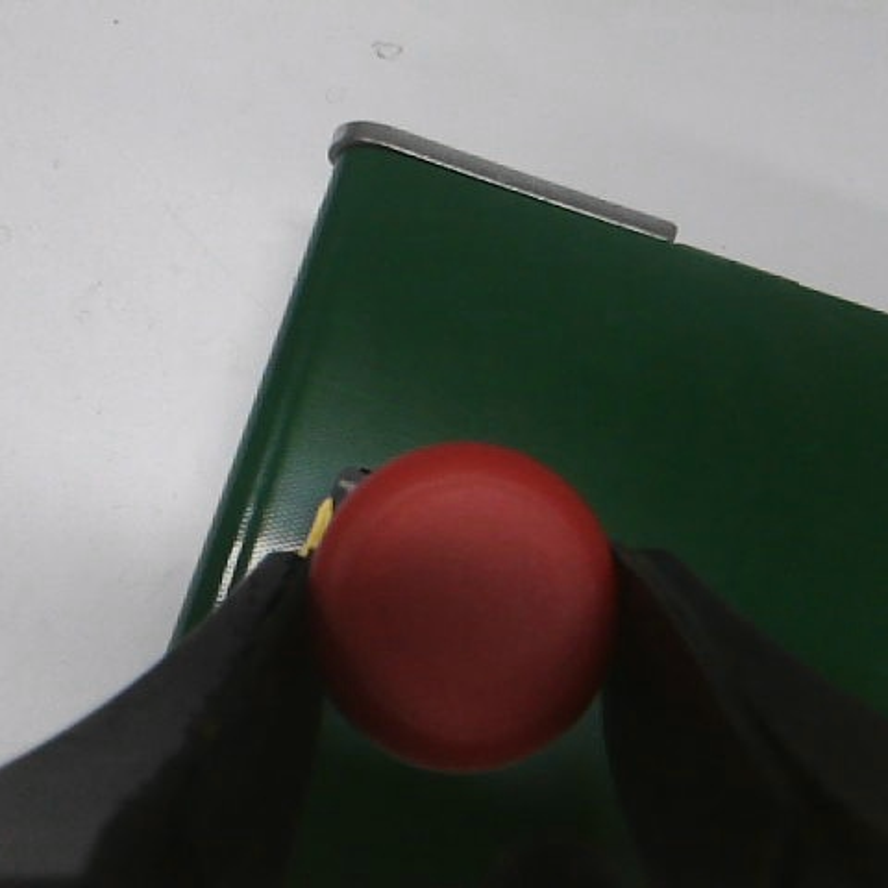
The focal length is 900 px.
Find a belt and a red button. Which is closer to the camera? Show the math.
Belt: pixel (755, 465), depth ≈ 20.1 cm
Red button: pixel (463, 628), depth ≈ 10.9 cm
Depths: 10.9 < 20.1
Answer: red button
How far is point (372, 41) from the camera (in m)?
0.288
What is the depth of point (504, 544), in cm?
11.1
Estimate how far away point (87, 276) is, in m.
0.256
